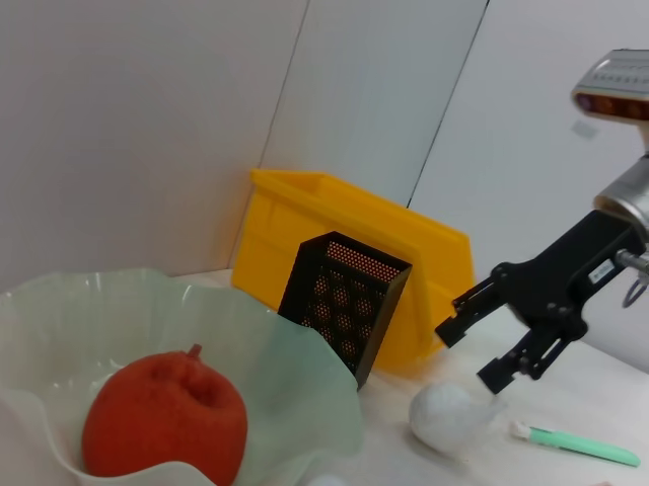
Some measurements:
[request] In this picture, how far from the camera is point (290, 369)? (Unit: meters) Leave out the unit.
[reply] 0.421
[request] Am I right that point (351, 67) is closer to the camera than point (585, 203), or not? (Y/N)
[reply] Y
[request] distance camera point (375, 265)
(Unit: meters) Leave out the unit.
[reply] 0.495
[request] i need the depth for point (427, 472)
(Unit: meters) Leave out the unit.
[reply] 0.425
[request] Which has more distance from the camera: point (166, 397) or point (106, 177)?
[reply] point (106, 177)
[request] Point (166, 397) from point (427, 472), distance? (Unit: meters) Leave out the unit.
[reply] 0.206
